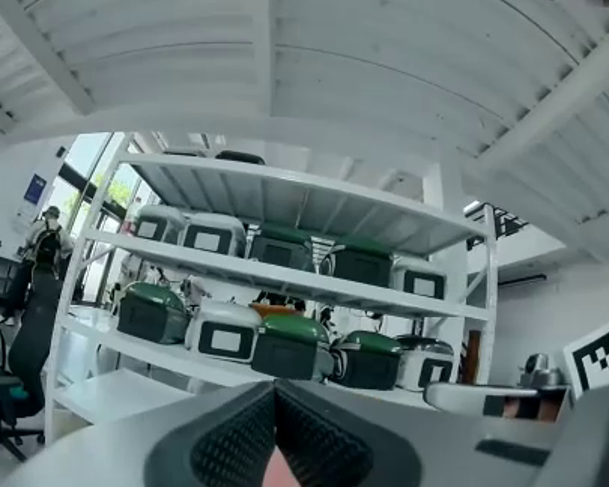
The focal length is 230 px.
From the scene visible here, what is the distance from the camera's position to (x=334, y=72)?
1400 mm

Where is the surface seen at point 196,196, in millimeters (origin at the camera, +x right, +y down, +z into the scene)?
(-636, -294, 1243)

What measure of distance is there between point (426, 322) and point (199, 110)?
229.7 cm

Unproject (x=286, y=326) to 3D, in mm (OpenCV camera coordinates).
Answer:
(-64, 323, 836)

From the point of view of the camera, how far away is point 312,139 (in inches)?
66.91

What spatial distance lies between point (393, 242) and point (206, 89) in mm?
1853

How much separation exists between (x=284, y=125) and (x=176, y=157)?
1.002 meters

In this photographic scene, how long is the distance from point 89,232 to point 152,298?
0.427 meters

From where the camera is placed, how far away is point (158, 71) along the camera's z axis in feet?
4.545

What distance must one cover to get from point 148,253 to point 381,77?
175.4 cm

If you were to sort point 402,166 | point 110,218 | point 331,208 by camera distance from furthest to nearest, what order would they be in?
point 110,218 > point 402,166 > point 331,208

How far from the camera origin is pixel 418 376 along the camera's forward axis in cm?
88.8

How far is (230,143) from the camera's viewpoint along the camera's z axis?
386.8 centimetres

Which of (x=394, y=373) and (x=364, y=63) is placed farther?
(x=364, y=63)

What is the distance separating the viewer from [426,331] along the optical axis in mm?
1329

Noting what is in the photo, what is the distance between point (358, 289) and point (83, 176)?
5712mm

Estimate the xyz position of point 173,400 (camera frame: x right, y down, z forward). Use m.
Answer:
(-0.696, 0.869, 0.941)

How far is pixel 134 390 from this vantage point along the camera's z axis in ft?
2.833

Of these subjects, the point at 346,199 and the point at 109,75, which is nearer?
the point at 346,199

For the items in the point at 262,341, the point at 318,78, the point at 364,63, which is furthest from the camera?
the point at 318,78

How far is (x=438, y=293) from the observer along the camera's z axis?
1050 millimetres

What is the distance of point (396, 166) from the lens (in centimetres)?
182.3

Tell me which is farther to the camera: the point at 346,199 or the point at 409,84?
the point at 409,84
